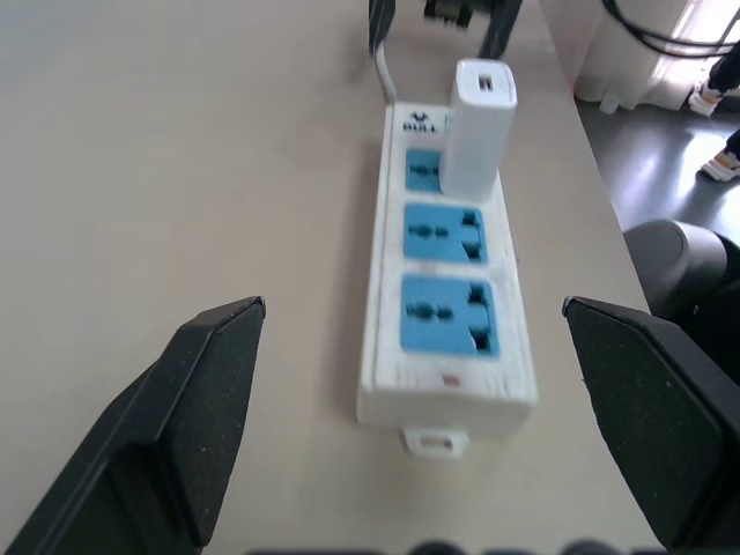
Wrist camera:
<question>How far back from the lens is the surface at (478, 413)?</question>
<answer>14.0cm</answer>
<question>How far back from the lens is the charger near (481, 128)?</question>
<answer>16.7cm</answer>
<question>How far back from the lens is the surface at (505, 510)?</question>
<answer>14.8cm</answer>
<question>How far back from the lens is the surface at (338, 485)?</question>
<answer>15.0cm</answer>
